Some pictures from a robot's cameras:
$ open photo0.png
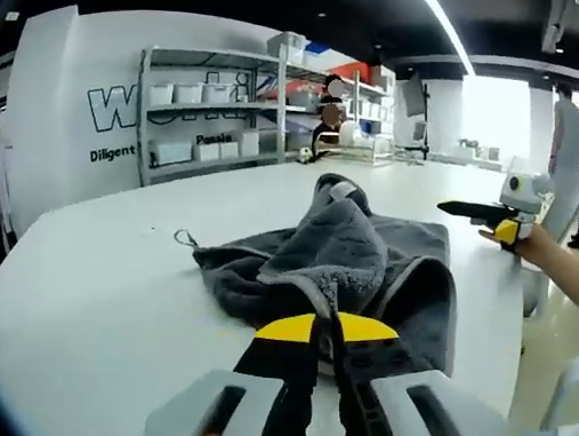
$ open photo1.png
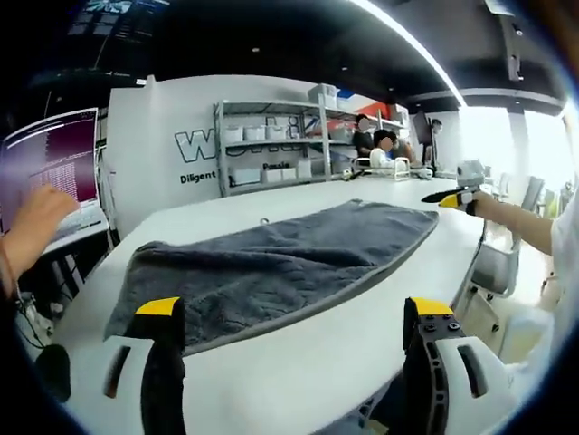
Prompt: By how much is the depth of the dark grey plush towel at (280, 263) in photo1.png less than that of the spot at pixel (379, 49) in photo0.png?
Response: 3.40 m

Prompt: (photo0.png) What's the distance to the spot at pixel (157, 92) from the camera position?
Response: 1.77 m

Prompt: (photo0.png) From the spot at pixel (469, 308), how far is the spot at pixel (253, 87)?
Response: 3.34 m

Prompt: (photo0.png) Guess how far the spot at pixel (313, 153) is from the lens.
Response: 1.45 m

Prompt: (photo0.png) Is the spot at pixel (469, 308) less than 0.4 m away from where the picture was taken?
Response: yes

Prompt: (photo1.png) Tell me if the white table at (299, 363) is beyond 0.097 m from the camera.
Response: yes

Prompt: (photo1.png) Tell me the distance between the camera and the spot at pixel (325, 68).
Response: 2.64 m

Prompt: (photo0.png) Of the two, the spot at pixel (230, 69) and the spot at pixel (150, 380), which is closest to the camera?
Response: the spot at pixel (150, 380)

